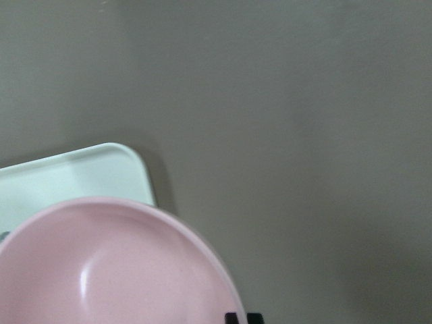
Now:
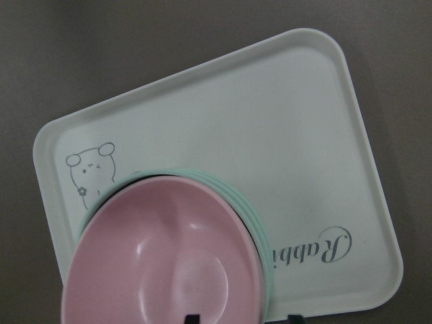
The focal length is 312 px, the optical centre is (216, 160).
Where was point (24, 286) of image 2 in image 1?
out of view
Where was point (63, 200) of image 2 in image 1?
out of view
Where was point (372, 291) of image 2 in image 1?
out of view
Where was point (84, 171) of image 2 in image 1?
out of view
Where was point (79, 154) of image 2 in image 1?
out of view
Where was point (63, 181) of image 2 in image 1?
out of view
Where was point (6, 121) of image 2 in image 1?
out of view
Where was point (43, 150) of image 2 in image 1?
out of view
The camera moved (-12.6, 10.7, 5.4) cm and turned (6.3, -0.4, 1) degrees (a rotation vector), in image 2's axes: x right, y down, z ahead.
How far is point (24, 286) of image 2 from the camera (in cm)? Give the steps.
In image 1: out of view, so can't triangulate
Depth by eye: about 34.3 cm
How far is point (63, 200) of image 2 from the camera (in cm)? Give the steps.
In image 1: out of view, so can't triangulate
Depth by eye: about 32.3 cm
